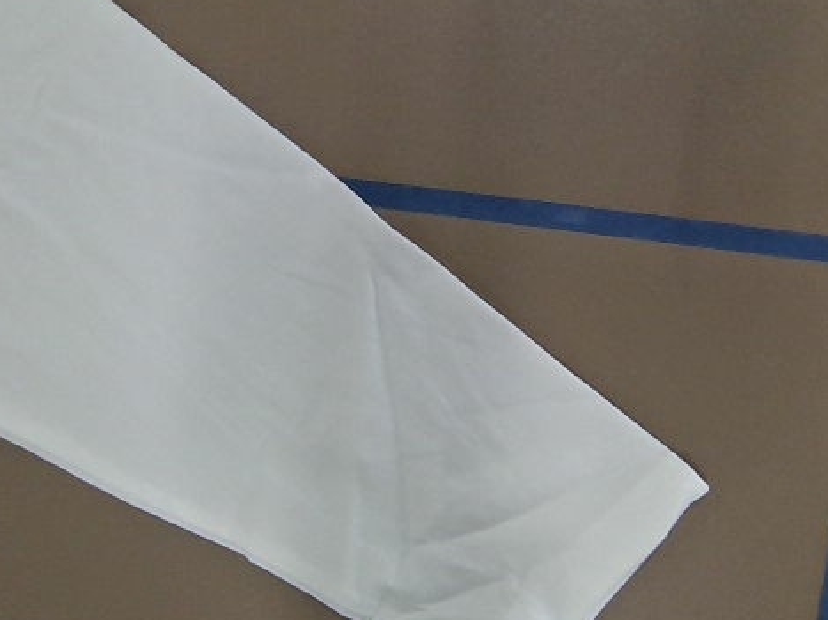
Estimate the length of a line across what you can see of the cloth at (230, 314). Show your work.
Actual size: about 16.0 cm
Endpoints: (98, 483), (336, 180)
Size in pixels = sqrt((336 - 98)^2 + (483 - 180)^2) = 385 px
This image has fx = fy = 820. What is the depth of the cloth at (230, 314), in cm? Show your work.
Depth = focal length * actual size / size in pixels = 820 * 16.0 / 385 = 34.1 cm
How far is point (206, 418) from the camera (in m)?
0.34
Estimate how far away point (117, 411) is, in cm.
33.7
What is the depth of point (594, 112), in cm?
31.3
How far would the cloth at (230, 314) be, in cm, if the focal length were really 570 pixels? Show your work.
Depth = focal length * actual size / size in pixels = 570 * 16.0 / 385 = 23.7 cm
